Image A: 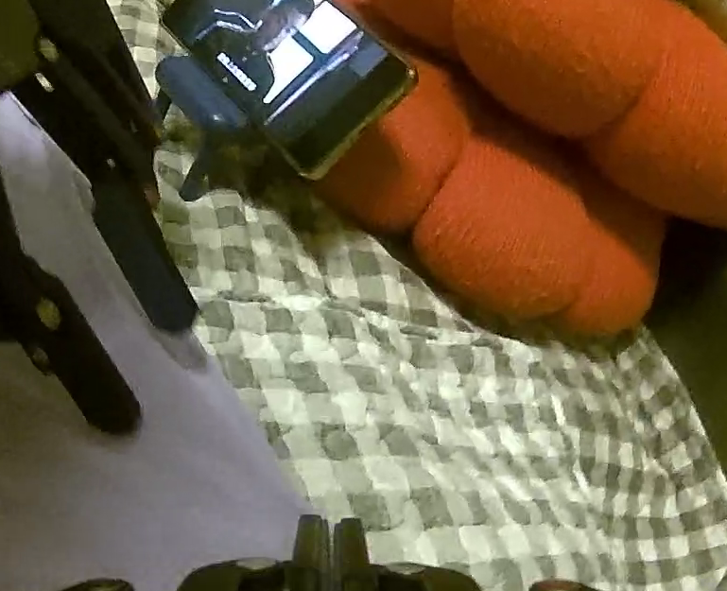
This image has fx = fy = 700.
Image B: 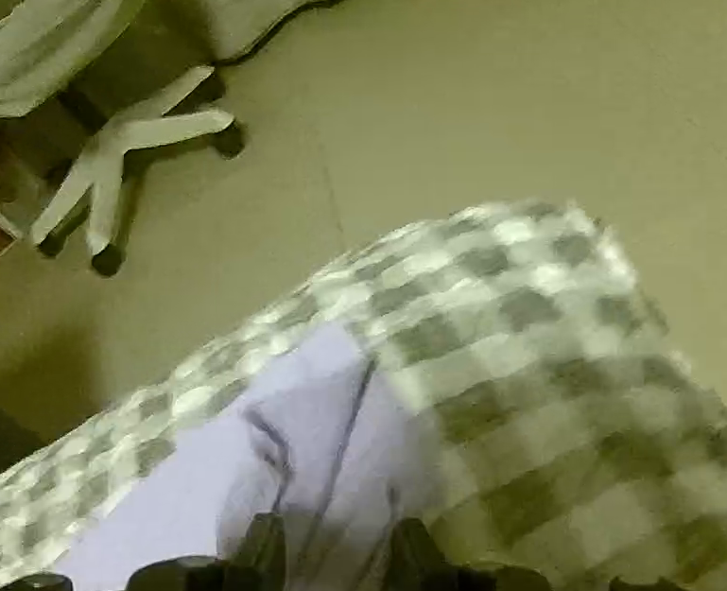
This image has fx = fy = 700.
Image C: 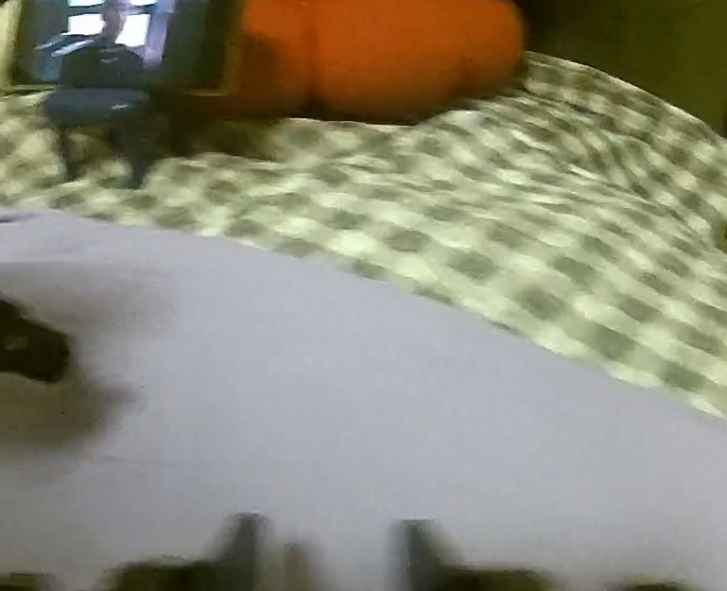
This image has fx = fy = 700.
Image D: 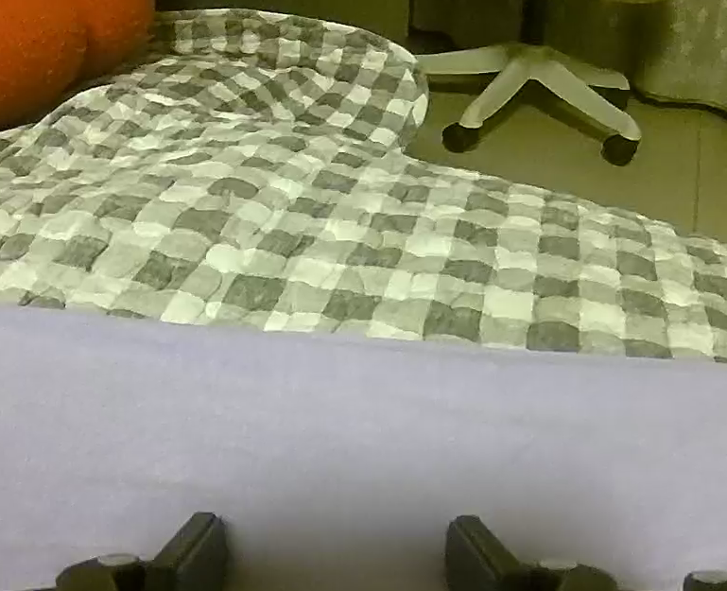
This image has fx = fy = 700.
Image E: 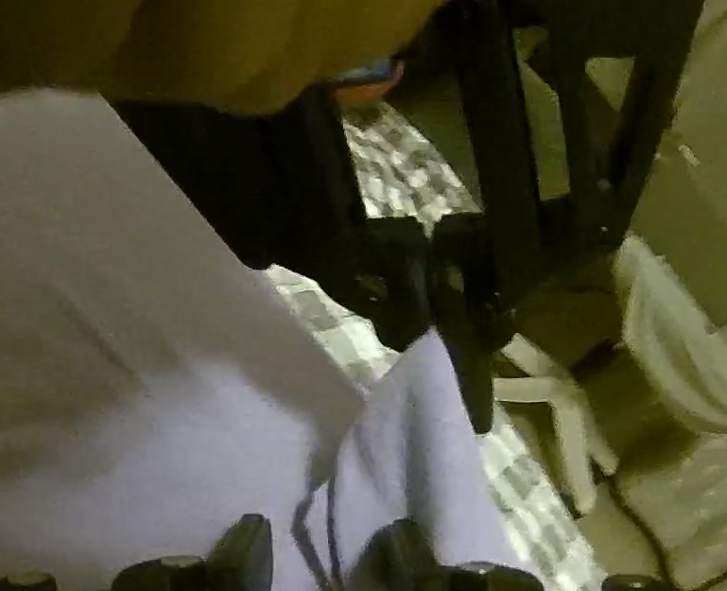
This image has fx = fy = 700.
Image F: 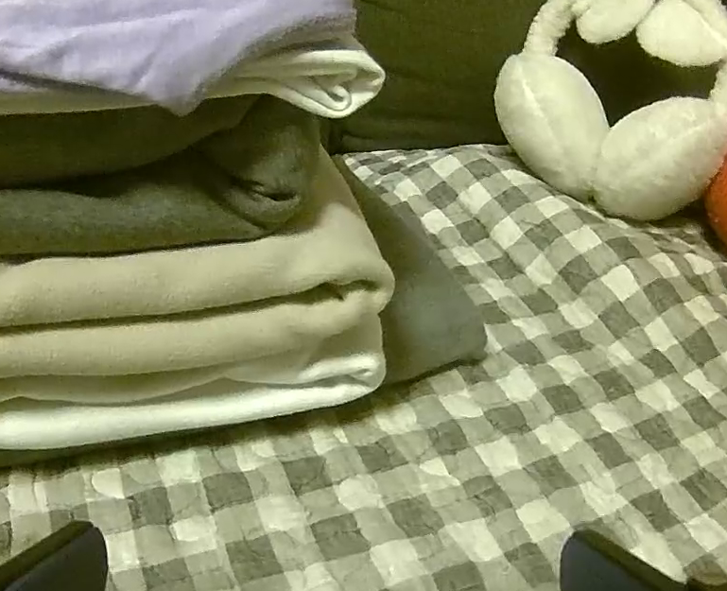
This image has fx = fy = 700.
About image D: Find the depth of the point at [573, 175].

126.1 cm

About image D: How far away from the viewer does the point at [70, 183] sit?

30.6 cm

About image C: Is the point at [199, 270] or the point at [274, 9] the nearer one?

the point at [199, 270]

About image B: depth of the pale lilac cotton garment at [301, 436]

19.6 cm

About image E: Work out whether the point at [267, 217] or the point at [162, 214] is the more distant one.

the point at [162, 214]

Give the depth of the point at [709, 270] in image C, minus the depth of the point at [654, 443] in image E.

-134.6 cm

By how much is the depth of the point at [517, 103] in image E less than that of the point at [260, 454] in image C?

8.3 cm

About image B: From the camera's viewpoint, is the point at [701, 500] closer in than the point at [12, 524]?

yes

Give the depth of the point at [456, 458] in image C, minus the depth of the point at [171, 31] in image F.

4.2 cm

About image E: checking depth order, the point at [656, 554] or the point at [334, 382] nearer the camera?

the point at [334, 382]

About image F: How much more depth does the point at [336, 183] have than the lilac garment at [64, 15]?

7.4 cm

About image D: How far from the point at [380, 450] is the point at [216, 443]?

4.4 cm

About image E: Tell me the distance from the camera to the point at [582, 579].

29.2 cm

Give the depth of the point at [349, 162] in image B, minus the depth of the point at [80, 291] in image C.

84.7 cm

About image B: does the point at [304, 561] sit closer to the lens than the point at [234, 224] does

yes

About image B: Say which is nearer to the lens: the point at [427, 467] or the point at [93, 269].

the point at [427, 467]

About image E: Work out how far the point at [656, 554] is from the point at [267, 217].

182.1 cm

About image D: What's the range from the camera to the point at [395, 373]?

20.8 cm

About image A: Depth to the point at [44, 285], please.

16.5 cm

